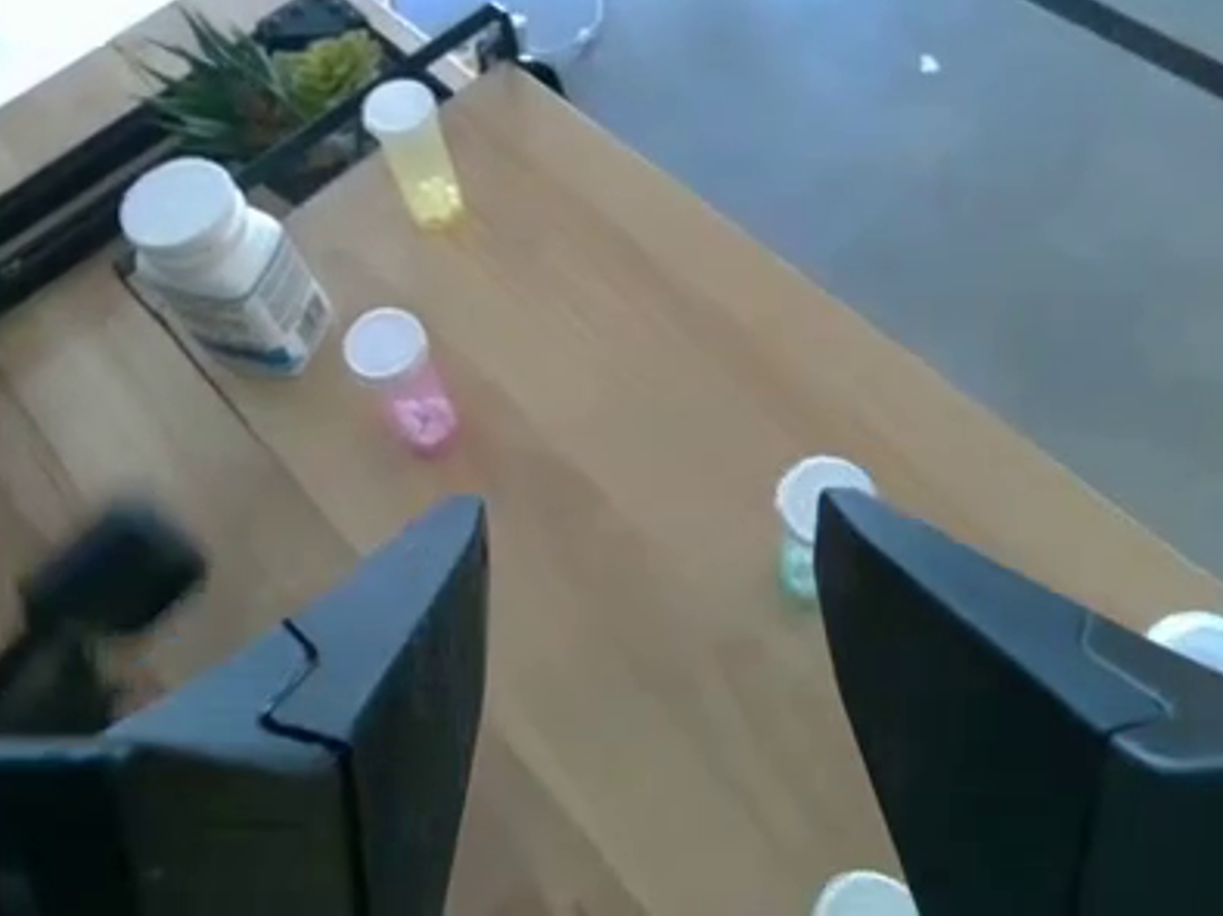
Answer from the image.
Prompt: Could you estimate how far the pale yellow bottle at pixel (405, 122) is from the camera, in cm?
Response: 37.9 centimetres.

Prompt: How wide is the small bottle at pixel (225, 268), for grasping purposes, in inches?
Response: 1.9 inches.

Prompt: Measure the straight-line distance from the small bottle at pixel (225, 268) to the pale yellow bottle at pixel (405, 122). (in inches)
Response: 3.4 inches.

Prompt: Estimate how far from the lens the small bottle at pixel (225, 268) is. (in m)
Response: 0.346 metres.

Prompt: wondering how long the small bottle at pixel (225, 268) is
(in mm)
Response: 89 millimetres.

